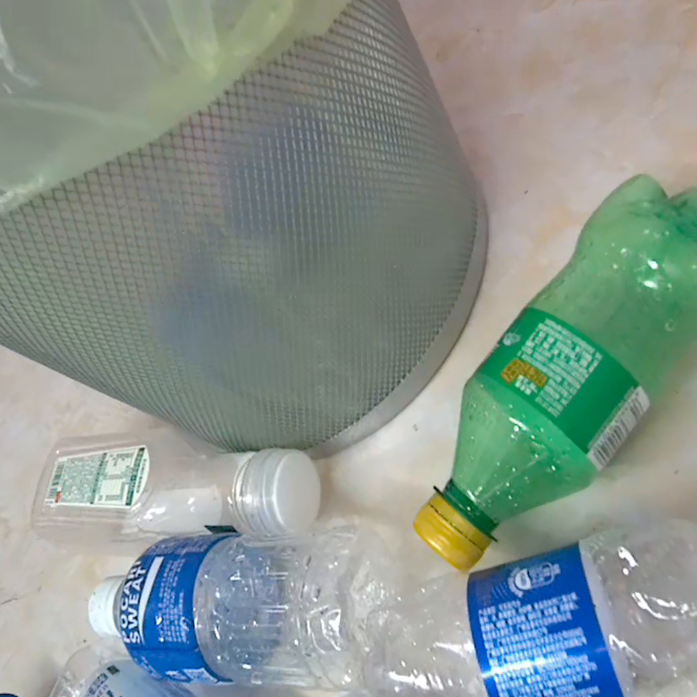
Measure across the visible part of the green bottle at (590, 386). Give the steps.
True size ≈ 5.7 cm
Opposite edges: (510, 325), (637, 422)
Apparent size = √((637 − 510)² + (422 − 325)²) = 160 px
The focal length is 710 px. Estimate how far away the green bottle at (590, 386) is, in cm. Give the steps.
Depth = focal length × true size ÷ apparent size = 710 × 5.7 ÷ 160 = 25.3 cm
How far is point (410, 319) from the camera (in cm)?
32.8
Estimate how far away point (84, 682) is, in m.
0.327
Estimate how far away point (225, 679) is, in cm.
30.7
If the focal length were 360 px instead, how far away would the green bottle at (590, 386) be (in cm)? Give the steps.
Depth = focal length × true size ÷ apparent size = 360 × 5.7 ÷ 160 = 12.8 cm
